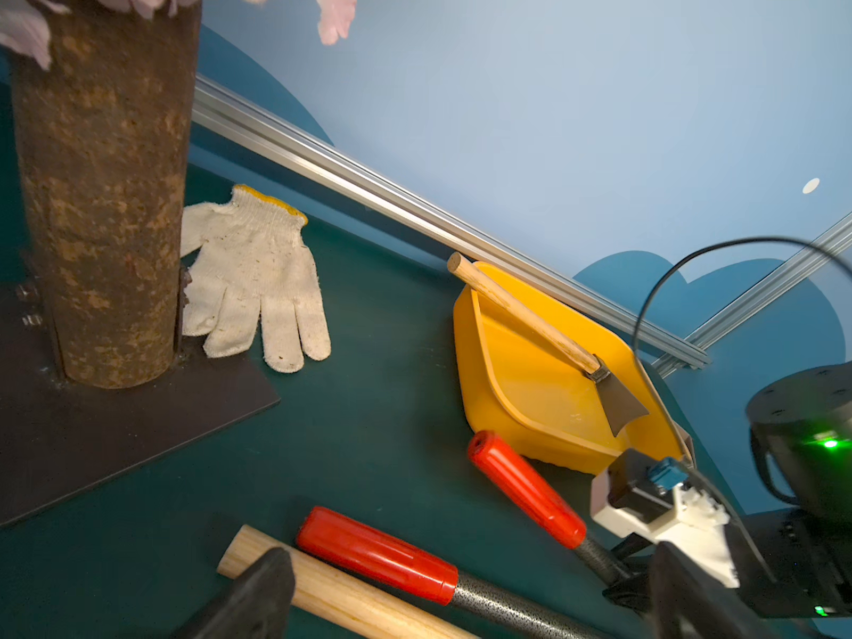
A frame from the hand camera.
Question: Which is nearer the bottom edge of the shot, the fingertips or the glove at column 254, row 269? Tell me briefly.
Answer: The fingertips are nearer the bottom of the shot than the glove at column 254, row 269.

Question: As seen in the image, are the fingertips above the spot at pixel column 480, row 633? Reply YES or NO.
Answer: YES.

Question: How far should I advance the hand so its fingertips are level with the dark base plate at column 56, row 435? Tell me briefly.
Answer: Around 8.9 cm forward.

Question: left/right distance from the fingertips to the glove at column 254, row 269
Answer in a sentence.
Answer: I'd say 19.6 cm left.

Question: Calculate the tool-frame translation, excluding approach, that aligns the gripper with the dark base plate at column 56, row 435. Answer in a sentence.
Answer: The gripper should go 22.3 cm left and 3.8 cm down.

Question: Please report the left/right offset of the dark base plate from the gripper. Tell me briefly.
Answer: Roughly 22.3 cm left for the dark base plate.

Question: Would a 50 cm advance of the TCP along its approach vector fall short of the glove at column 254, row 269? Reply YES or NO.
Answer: NO

